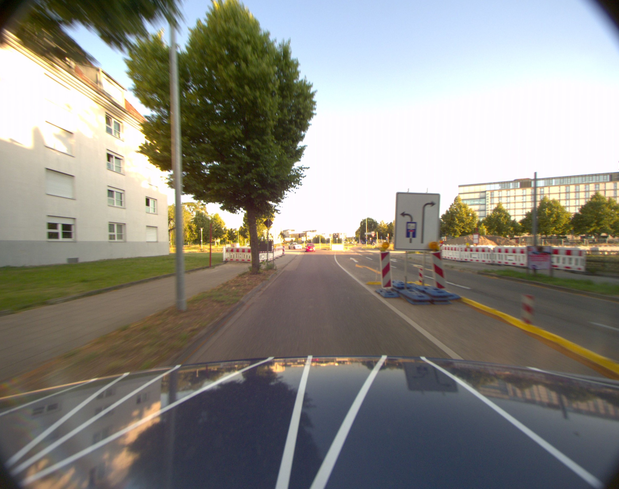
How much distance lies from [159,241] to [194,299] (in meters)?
19.4

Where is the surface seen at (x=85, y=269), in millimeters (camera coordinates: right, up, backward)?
(-11503, -1304, -11292)

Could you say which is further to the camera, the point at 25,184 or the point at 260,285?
the point at 25,184

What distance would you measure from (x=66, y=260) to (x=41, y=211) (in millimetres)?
3113

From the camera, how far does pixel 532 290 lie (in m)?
7.50

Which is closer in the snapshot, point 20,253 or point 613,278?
point 613,278

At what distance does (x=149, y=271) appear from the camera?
1076 cm

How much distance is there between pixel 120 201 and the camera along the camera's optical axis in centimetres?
1770

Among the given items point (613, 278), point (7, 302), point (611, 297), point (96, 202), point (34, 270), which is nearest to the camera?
point (7, 302)

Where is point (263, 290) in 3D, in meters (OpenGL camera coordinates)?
(-1.69, -1.69, -8.01)

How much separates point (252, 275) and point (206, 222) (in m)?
53.3

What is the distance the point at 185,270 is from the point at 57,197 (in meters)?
9.38

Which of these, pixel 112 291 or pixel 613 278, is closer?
pixel 112 291

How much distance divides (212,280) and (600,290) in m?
13.3

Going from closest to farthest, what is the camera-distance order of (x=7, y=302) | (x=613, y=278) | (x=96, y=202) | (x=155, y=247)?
1. (x=7, y=302)
2. (x=613, y=278)
3. (x=96, y=202)
4. (x=155, y=247)

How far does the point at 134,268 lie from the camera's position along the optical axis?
40.4 feet

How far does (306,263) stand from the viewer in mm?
17809

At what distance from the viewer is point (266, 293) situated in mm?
7508

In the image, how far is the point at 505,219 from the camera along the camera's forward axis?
5909cm

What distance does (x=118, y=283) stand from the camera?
8.08 meters

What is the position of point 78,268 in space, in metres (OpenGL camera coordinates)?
(-12.53, -1.29, -11.93)

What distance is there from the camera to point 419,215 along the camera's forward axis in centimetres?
587

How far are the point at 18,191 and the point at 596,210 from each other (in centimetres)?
9517
